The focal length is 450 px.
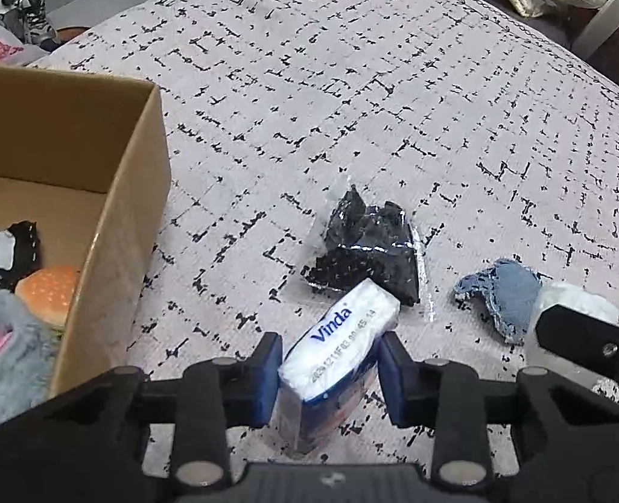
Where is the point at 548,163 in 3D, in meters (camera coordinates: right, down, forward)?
(0.220, -0.081, 0.367)

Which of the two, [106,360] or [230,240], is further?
[230,240]

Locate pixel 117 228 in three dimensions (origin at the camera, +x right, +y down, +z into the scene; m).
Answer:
(-0.077, -0.009, 0.169)

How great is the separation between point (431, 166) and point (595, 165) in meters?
0.209

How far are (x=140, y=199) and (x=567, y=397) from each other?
0.185m

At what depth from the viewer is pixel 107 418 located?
0.074 meters

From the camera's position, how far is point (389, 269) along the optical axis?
0.818ft

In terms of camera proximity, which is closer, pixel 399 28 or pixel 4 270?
pixel 4 270

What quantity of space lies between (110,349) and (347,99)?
0.270 meters

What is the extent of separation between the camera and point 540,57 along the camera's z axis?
0.499m

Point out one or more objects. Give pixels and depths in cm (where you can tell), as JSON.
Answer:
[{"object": "clear bag", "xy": [367, 248]}, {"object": "patterned bedspread", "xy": [397, 86], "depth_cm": 38.0}, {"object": "burger toy", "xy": [46, 292], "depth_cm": 18.5}, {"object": "open cardboard box", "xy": [5, 171], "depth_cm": 24.3}]

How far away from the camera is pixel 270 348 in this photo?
12.4 centimetres

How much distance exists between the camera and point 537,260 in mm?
296

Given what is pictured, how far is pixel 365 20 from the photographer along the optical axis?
445 mm

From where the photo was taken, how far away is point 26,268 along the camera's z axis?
20.5cm

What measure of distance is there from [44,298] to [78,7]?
4.470 ft

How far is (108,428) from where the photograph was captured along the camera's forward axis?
0.070 m

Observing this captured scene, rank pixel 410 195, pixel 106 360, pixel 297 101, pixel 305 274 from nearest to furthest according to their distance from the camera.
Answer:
pixel 106 360, pixel 305 274, pixel 410 195, pixel 297 101
